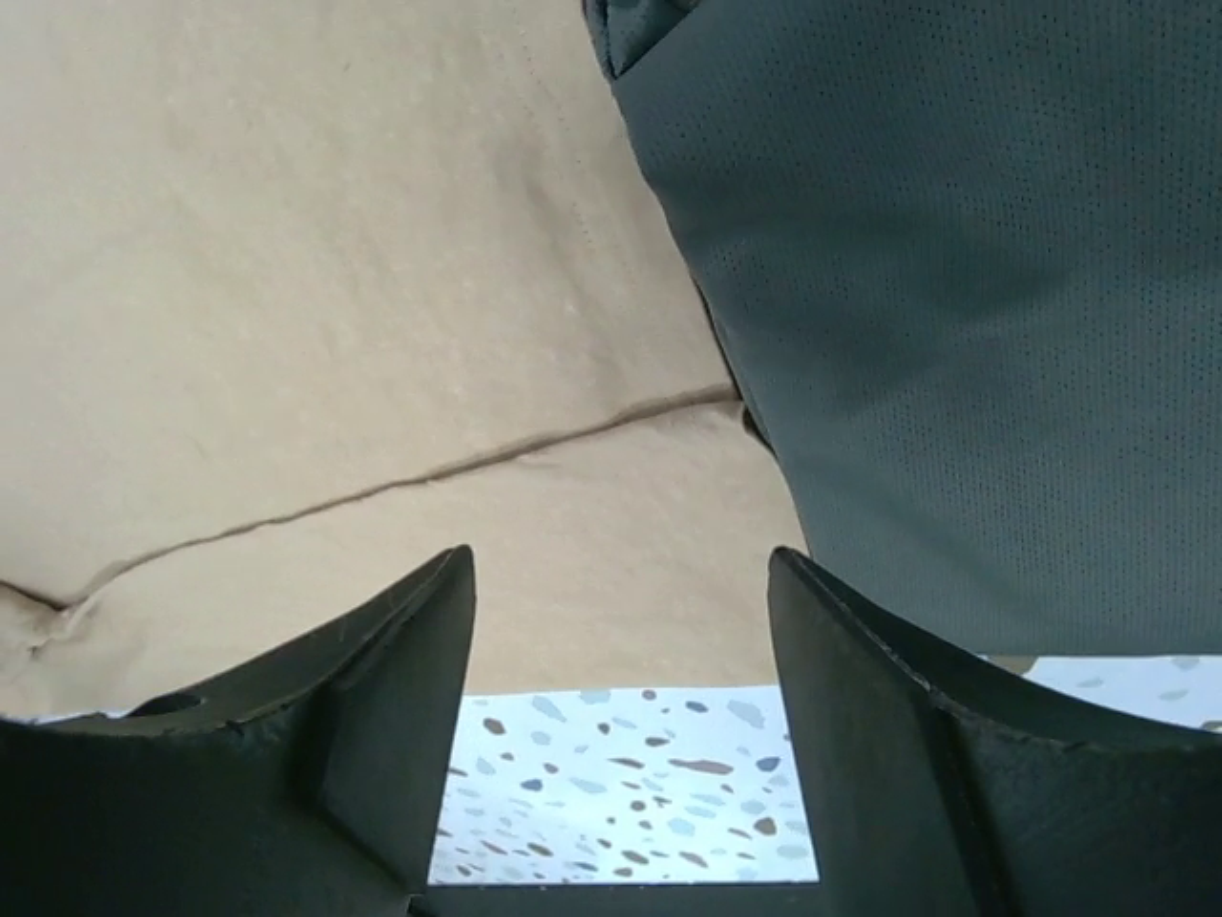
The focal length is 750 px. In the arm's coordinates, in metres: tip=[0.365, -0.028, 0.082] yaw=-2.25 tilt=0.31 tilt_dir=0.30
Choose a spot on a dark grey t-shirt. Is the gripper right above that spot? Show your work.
Dark grey t-shirt: at (944, 209)
Going straight down, the gripper lands at: (690, 368)
Gap right in the picture ≈ 0.048 m
Gap up in the picture ≈ 0.061 m
Picture right, in the arm's axes = (cos(yaw), sin(yaw)) = (cos(-2.25), sin(-2.25)) = (-0.628, -0.778)
Picture up, in the arm's axes = (-sin(yaw), cos(yaw)) = (0.778, -0.628)
Move = gap right · picture right + gap up · picture up = 0.048 · (-0.628, -0.778) + 0.061 · (0.778, -0.628) = (0.017, -0.076) m
Target = tip + move = (0.365, -0.028) + (0.017, -0.076) = (0.382, -0.104) m
Length of the move = √(0.017² + (-0.076)²) = 0.078 m
Lined up (within 0.02 m)? 0.078 ≥ 0.02, so no
